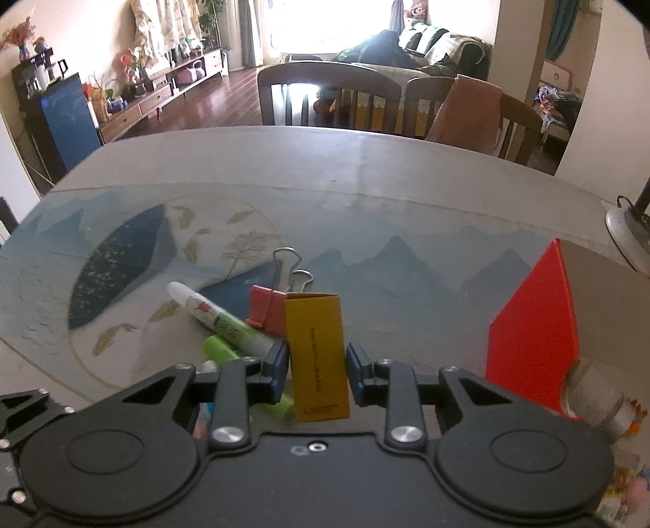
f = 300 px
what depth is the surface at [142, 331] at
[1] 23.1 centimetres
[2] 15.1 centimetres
1
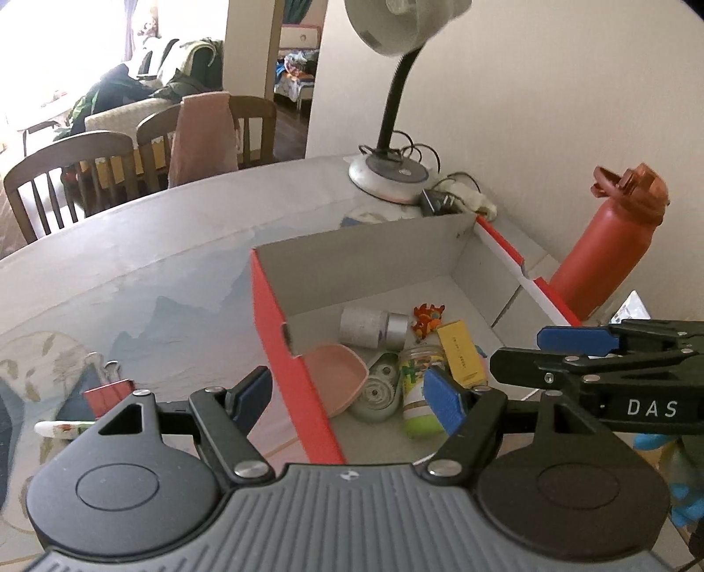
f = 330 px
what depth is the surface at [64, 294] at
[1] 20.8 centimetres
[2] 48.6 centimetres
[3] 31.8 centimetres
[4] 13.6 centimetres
3
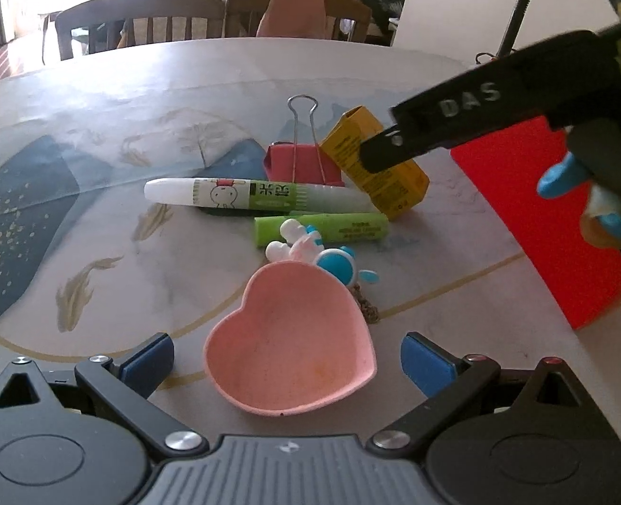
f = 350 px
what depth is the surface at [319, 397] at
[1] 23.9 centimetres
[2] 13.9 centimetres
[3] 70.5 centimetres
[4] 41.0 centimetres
2
